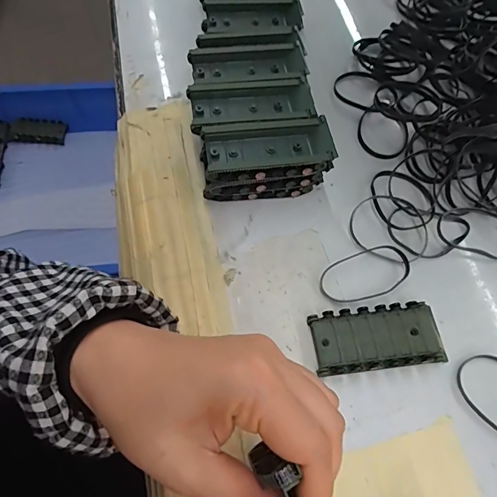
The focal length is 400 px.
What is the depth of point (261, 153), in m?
0.308
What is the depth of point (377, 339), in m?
0.283
